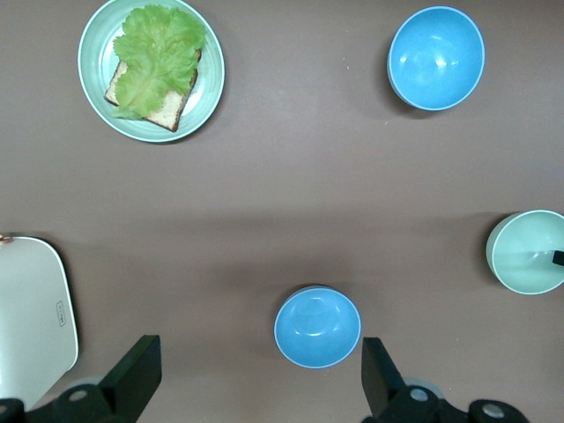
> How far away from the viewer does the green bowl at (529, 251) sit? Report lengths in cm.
57 cm
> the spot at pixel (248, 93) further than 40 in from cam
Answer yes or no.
No
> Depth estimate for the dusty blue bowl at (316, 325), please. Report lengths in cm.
57 cm
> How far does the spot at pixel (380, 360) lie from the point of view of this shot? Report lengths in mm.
126 mm
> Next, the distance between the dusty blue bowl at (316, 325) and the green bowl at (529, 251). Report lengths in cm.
38 cm
